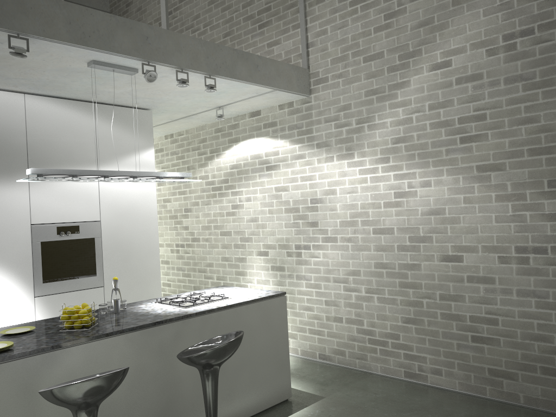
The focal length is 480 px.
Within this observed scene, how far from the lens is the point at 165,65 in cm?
408

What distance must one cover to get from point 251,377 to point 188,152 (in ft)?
12.8

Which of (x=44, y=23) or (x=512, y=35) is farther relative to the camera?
(x=512, y=35)

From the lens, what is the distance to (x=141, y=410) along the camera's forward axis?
3300mm

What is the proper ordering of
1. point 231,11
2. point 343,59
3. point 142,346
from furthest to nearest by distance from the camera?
1. point 231,11
2. point 343,59
3. point 142,346

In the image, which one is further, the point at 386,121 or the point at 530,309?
the point at 386,121

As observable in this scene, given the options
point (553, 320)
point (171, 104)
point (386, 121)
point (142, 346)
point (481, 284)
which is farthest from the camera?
point (171, 104)

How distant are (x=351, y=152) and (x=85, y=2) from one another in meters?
5.88

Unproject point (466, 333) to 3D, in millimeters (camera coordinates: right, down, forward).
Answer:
(1675, 1106, 4275)

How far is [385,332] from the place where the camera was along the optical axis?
15.9 ft

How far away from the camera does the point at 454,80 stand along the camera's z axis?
4.28 meters

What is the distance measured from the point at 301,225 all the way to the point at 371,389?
193 cm

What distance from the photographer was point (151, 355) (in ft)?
11.1

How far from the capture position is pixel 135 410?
10.7 ft

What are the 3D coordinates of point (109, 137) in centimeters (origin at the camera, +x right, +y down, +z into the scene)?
(-184, -77, 525)

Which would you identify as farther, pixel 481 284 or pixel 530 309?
pixel 481 284

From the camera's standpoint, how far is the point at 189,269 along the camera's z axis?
7098 mm

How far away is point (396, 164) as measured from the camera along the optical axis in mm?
4700

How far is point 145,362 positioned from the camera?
10.9ft

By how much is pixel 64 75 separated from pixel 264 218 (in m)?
2.77

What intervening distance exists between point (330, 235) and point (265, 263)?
1102 mm

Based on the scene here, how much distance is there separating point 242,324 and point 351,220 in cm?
174

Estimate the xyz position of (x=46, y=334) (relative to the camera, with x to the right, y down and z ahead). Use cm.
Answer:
(-154, 84, 320)
